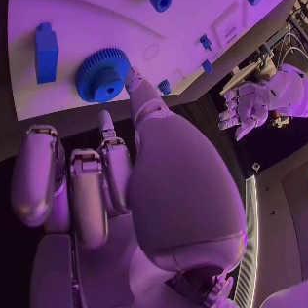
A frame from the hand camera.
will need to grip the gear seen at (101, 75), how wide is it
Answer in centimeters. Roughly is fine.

around 6 cm

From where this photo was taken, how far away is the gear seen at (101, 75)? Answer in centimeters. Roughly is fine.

around 12 cm

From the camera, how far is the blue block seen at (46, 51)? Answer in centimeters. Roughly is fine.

around 5 cm

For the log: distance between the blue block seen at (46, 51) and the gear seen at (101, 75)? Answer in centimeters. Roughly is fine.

around 6 cm

